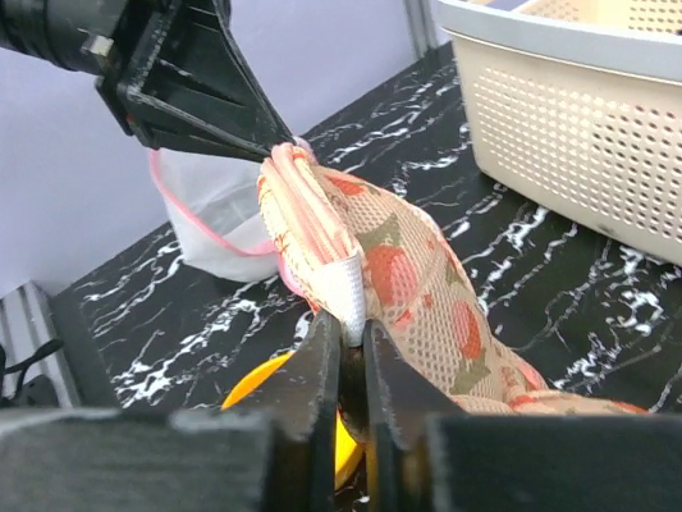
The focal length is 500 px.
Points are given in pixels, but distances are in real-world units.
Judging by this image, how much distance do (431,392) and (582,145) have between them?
369 millimetres

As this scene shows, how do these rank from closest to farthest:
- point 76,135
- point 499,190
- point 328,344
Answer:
point 328,344, point 499,190, point 76,135

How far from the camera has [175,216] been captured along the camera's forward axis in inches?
19.22

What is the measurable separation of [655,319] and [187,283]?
0.47 meters

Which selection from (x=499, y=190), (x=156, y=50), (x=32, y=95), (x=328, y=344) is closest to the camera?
(x=328, y=344)

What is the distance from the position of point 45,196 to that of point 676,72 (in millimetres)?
691

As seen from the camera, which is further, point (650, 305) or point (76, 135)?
point (76, 135)

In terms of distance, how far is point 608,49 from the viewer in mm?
317

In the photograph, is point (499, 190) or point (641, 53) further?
point (499, 190)

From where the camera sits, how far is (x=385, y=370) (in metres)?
0.10

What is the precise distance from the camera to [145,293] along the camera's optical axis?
59.4 cm

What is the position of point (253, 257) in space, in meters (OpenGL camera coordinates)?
(-0.087, -0.002, -0.510)

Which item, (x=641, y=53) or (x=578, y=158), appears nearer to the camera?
(x=641, y=53)

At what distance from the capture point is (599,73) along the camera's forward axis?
33.8cm

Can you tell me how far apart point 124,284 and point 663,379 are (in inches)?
22.35

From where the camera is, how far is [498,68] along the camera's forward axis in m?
0.42

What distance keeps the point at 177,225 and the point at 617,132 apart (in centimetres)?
39.0

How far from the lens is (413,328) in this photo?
0.16 meters

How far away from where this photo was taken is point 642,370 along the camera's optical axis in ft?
1.15

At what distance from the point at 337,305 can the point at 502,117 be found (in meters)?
0.39

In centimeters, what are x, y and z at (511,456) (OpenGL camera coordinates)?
(1.1, -1.3, -3.2)

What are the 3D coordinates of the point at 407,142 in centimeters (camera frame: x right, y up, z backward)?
(8.7, 14.8, -65.7)

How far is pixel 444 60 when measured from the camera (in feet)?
2.62
